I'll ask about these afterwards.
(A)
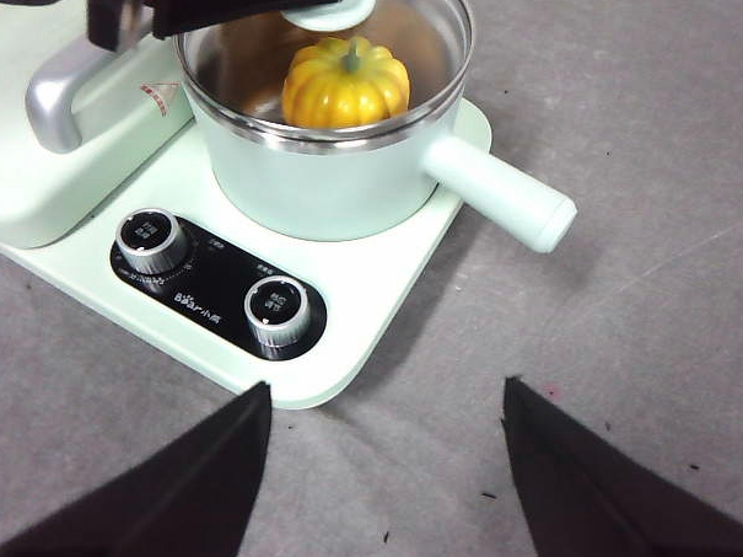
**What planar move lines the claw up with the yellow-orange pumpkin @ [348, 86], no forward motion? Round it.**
2cm left, 5cm up

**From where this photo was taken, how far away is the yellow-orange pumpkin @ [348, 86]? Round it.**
33cm

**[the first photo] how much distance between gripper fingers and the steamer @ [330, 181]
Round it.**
18cm

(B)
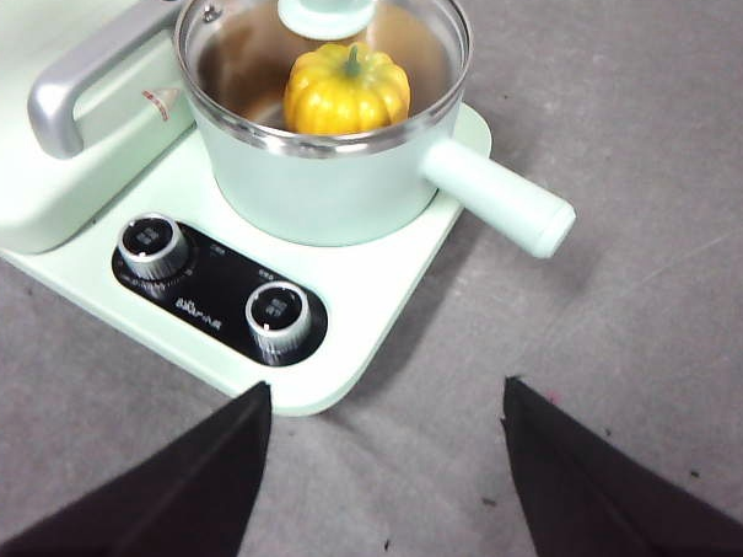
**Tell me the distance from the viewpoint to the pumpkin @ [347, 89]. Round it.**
33cm

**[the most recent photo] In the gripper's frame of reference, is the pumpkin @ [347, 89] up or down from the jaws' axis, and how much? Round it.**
5cm up

